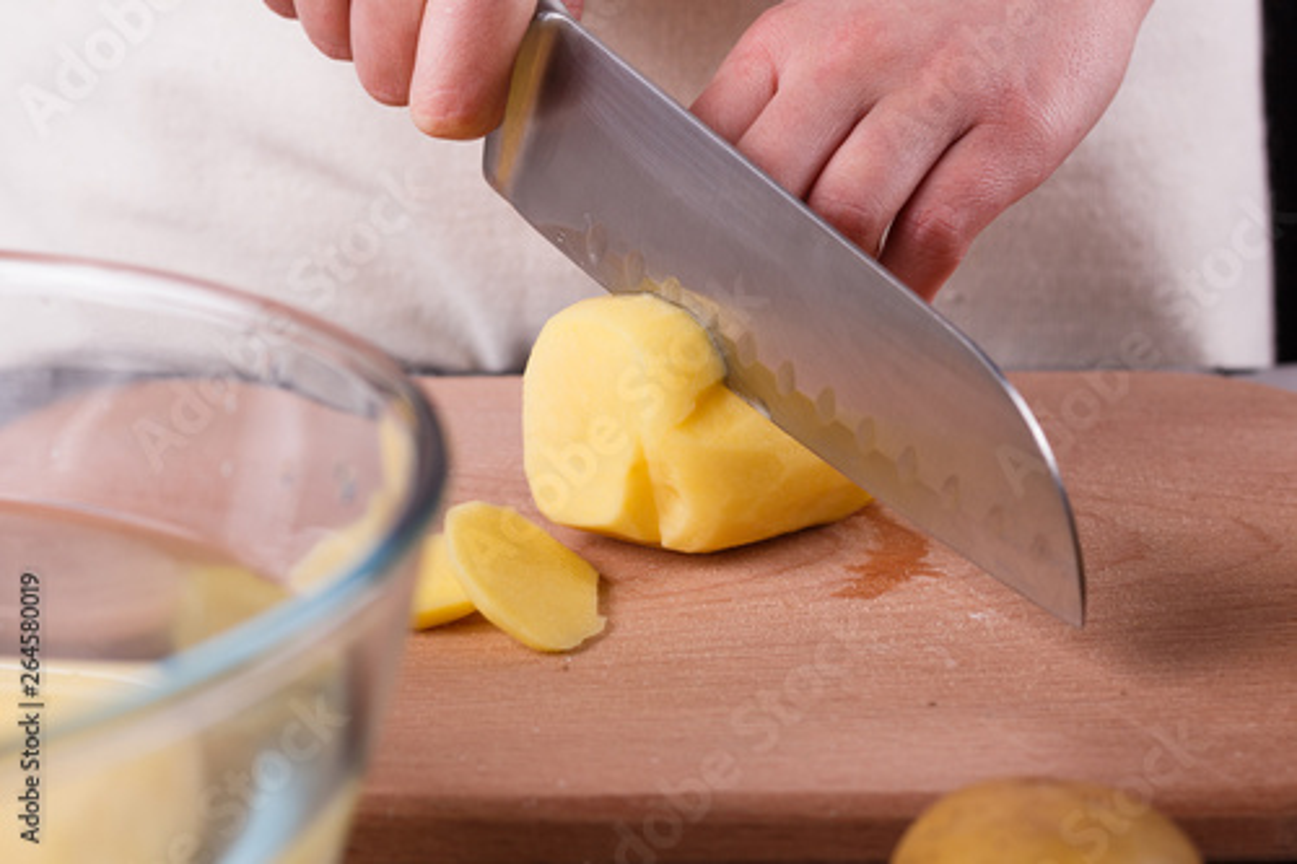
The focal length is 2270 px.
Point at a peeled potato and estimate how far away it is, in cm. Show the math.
Pixel: (660, 437)
Endpoints: (530, 359), (833, 520)
Apparent size = √((833 - 530)² + (520 - 359)²) = 343 px
Real size ≈ 7.8 cm
Depth = focal length × real size / apparent size = 2270 × 7.8 / 343 = 51.6 cm
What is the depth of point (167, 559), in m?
0.442
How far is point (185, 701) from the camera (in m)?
0.337
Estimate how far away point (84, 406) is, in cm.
48.1
